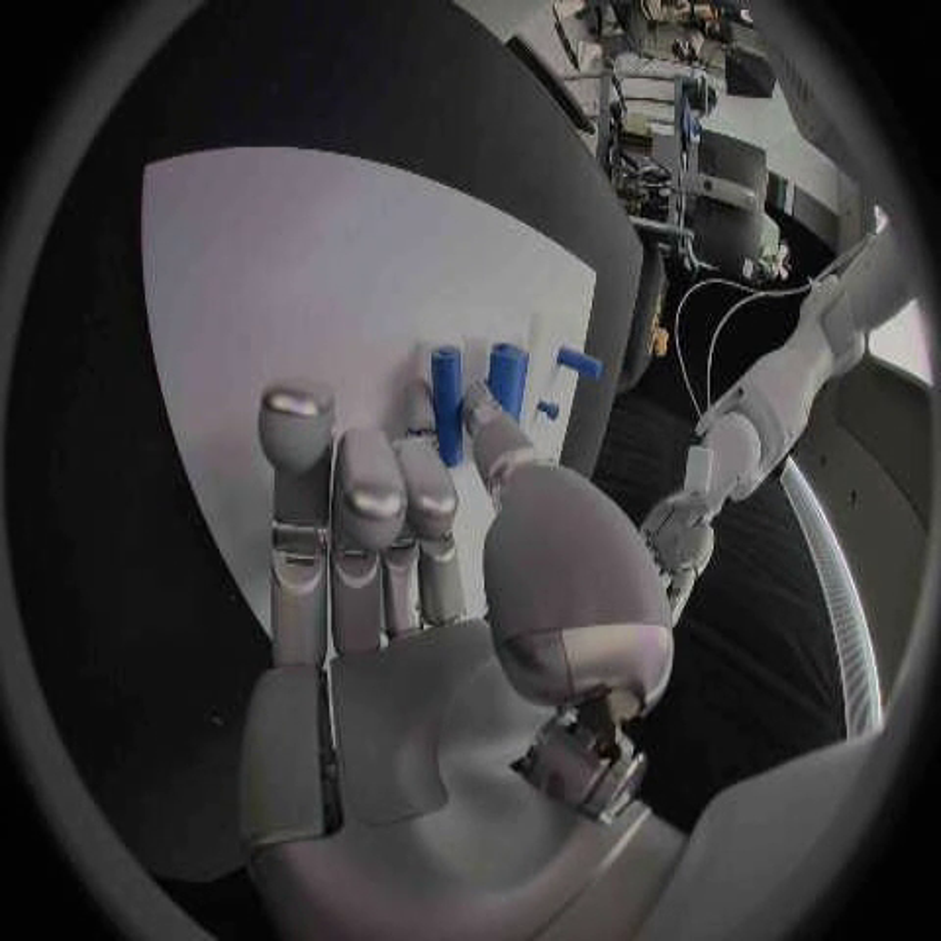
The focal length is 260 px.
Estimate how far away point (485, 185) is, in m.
0.120
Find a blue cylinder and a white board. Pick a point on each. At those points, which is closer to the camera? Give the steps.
Blue cylinder: at (508, 363), depth ≈ 14.3 cm
White board: at (263, 265), depth ≈ 6.4 cm
Comparison: 6.4 < 14.3
Closer: white board
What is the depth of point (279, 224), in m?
0.062
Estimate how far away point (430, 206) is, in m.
0.101
